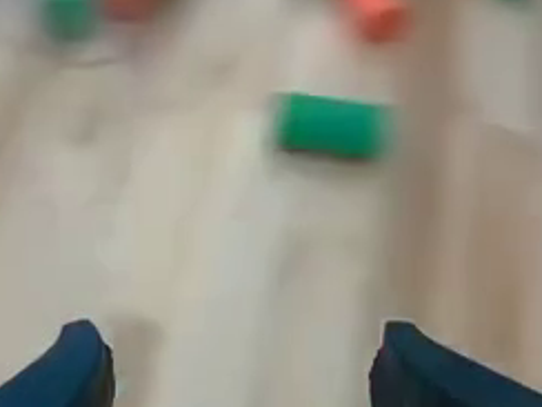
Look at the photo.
**Question:** How long would the green cylinder at (336, 127) be if I held it up to a ruler? Give it in cm. Roughly is fine. Answer in JSON.
**Answer:** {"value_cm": 6}

**Question:** What is the distance between the camera and the green cylinder at (336, 127)? Give it in cm. Roughly is fine. Answer in JSON.
**Answer:** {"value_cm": 40}

**Question:** Exceeds 2 cm in width: the green cylinder at (336, 127)? Answer in JSON.
**Answer:** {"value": true}

